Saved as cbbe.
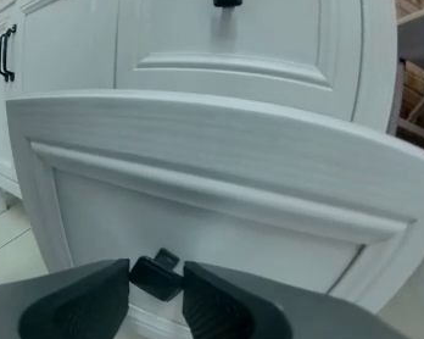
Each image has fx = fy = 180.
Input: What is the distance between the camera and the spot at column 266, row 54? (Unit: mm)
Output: The camera is separated from the spot at column 266, row 54 by 182 mm.
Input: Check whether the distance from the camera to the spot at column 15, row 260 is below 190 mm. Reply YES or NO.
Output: NO
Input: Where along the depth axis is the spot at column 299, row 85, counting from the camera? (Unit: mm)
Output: The spot at column 299, row 85 lies at roughly 184 mm from the camera.
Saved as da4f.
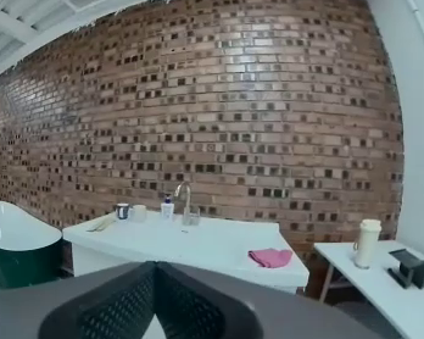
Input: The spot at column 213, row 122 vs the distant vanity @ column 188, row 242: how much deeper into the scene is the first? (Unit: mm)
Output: Seen from the camera, the spot at column 213, row 122 lies further off than the distant vanity @ column 188, row 242 by about 273 mm.
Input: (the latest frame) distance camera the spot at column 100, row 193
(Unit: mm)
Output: The spot at column 100, row 193 appears at a camera distance of 1154 mm.
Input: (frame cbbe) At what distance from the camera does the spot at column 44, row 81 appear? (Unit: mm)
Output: Along the camera's viewing axis, the spot at column 44, row 81 is 212 mm out.
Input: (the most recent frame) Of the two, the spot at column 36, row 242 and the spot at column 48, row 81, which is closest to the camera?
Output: Of the spot at column 36, row 242 and the spot at column 48, row 81, the shallower in depth is the spot at column 36, row 242.
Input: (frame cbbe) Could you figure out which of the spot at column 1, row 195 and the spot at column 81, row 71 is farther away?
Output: Depth comparison of the spot at column 1, row 195 and the spot at column 81, row 71: the farther is the spot at column 1, row 195.
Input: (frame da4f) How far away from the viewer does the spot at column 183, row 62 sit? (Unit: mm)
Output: From where the picture was taken, the spot at column 183, row 62 is about 1099 mm away.
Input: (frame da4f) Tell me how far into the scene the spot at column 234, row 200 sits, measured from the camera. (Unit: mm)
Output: The image puts the spot at column 234, row 200 at a depth of 1079 mm.
